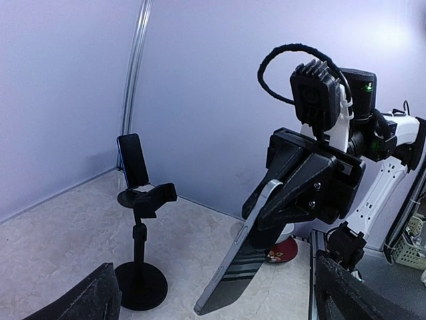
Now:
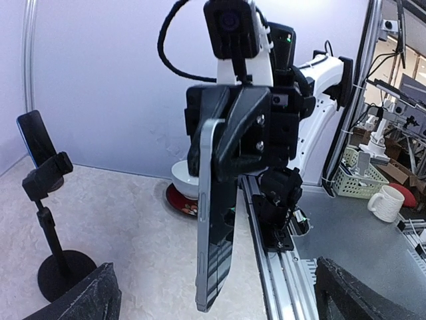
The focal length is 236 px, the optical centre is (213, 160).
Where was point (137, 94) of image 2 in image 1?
[230, 138]
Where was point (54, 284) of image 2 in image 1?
[125, 287]
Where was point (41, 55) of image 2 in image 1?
[145, 83]
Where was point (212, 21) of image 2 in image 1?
moved
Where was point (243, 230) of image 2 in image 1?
[303, 280]
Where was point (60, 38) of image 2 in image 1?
[165, 73]
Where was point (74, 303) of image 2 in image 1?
on the gripper
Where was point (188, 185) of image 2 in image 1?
hidden
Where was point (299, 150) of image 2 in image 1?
[366, 215]
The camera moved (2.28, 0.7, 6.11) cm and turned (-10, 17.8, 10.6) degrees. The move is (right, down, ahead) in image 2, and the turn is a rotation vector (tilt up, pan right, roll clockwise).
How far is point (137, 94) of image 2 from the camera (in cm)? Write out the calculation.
Match in image 1: (230, 138)
Lens distortion: too large to triangulate
Depth: about 62.0 cm
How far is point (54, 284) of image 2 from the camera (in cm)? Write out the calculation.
Match in image 1: (125, 287)
Lens distortion: too large to triangulate
Depth: about 27.8 cm
